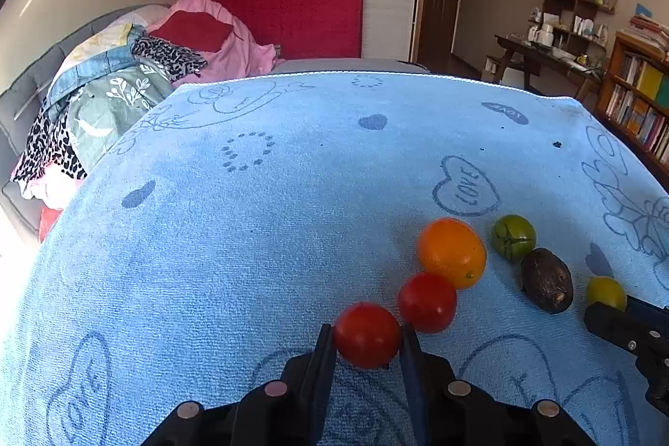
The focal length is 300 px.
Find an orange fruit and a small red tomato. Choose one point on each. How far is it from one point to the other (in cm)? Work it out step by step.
Orange fruit: at (451, 250), depth ≈ 14.0 cm
Small red tomato: at (427, 300), depth ≈ 12.6 cm
Difference across the image ≈ 2.6 cm
Depth difference = 14.0 - 12.6 = 1.4 cm
Distance = √(difference across the image² + depth difference²) = √(2.6² + 1.4²) = 3.0 cm
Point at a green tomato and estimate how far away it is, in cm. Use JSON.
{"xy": [513, 235], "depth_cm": 16.1}
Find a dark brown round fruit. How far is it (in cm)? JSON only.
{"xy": [548, 283], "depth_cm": 13.5}
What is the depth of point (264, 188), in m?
0.20
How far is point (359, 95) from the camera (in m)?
0.33
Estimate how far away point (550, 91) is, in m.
1.93
